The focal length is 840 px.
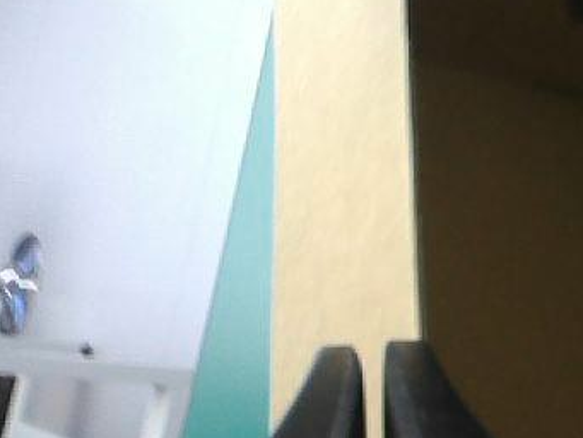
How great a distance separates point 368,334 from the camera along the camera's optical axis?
0.17 m

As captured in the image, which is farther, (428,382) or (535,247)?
(535,247)

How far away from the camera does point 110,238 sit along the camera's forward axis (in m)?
2.87

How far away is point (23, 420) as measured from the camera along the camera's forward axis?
9.576 feet

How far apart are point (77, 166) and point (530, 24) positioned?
121.42 inches

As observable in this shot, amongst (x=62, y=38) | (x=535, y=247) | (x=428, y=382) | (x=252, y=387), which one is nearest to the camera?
(x=428, y=382)

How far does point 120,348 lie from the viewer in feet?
8.57

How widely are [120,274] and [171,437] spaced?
2.523 ft

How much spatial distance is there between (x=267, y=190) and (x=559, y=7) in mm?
375

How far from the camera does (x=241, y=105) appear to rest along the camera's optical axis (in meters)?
2.40

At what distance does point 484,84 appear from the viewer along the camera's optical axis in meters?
0.32

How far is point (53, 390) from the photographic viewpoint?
2904 millimetres

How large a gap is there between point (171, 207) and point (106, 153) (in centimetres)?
60.0

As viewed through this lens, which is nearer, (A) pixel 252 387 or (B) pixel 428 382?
(B) pixel 428 382

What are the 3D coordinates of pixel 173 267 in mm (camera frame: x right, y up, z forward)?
(-338, -140, 2485)

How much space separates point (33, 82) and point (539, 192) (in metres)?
3.87

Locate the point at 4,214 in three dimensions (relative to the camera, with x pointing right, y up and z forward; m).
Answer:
(-1.229, 0.022, 3.782)

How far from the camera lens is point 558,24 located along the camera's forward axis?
283 millimetres

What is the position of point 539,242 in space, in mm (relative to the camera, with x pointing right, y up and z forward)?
(91, -9, 306)

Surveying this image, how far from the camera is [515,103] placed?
1.044 ft

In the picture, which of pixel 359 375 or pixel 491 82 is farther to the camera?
pixel 491 82

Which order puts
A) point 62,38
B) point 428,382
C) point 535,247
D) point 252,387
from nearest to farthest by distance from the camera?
point 428,382 < point 535,247 < point 252,387 < point 62,38

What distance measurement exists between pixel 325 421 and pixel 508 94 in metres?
0.25
